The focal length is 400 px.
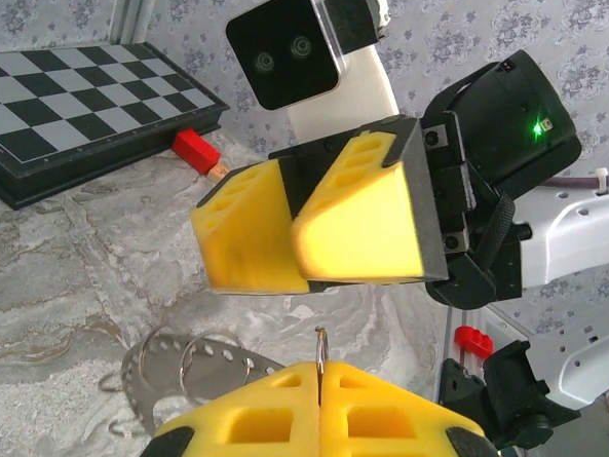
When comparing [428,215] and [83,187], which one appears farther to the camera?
[83,187]

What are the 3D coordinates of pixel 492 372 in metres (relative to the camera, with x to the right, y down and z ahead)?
(0.206, 0.158, 0.432)

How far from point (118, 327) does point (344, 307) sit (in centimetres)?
28.1

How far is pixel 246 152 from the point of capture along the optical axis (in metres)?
0.676

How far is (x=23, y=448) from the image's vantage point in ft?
0.914

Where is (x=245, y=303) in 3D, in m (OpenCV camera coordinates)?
(-0.067, 0.086, 0.461)

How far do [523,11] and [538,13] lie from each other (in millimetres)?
19

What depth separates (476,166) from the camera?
224mm

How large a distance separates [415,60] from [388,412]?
0.628 meters

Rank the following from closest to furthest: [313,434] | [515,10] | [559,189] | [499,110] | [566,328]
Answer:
1. [313,434]
2. [499,110]
3. [559,189]
4. [566,328]
5. [515,10]

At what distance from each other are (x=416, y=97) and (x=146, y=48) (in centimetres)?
44.0

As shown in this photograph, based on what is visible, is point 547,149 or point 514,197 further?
point 514,197

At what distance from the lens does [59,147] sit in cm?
42.4

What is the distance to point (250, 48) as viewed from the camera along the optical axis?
173 mm

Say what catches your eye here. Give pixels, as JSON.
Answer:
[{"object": "keyring", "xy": [320, 350]}]

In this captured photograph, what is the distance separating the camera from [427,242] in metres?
0.125

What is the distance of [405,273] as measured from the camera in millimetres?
114

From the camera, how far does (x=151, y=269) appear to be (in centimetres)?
42.9
